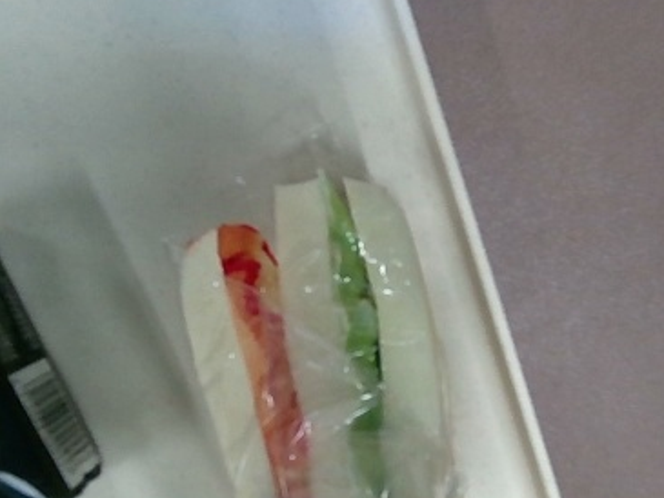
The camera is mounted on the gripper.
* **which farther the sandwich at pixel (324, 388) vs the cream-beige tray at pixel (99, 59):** The cream-beige tray.
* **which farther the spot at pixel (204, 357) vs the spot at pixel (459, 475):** The spot at pixel (459, 475).
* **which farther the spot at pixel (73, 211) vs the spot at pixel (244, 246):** The spot at pixel (73, 211).
